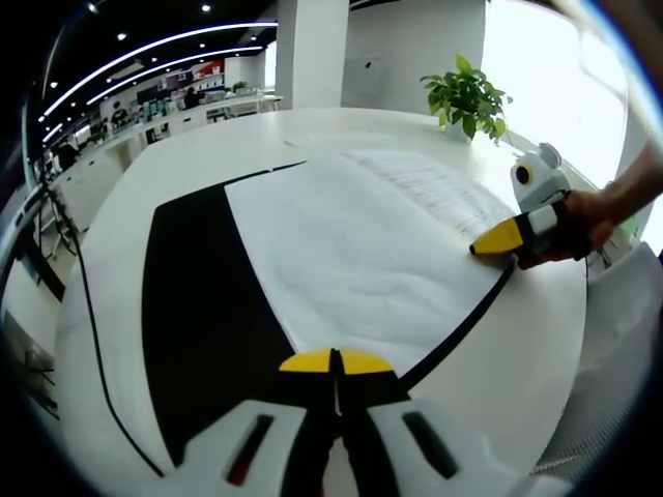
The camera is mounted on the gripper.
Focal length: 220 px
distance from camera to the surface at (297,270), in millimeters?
Roughly 166 mm.

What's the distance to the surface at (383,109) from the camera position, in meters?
2.604 m from the camera.

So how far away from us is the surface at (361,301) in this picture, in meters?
Depth: 0.148 m.

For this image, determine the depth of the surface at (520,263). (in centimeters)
About 16.5 cm from the camera.

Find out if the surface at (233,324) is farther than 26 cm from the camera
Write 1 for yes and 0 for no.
0

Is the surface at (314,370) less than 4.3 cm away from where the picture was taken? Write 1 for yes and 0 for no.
0

